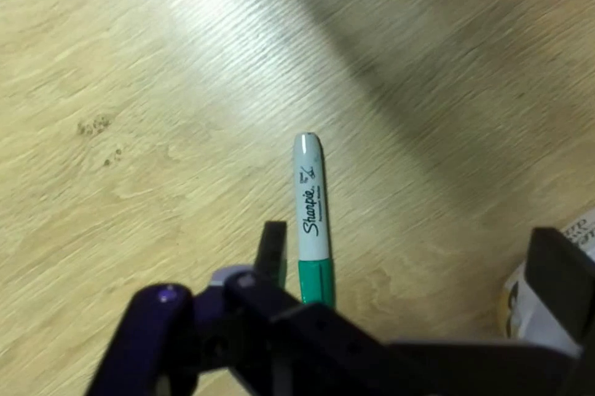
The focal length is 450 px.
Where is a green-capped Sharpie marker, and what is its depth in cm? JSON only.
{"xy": [310, 204], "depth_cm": 31.2}
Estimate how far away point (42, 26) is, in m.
0.33
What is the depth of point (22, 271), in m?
0.34
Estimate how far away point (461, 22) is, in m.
0.30
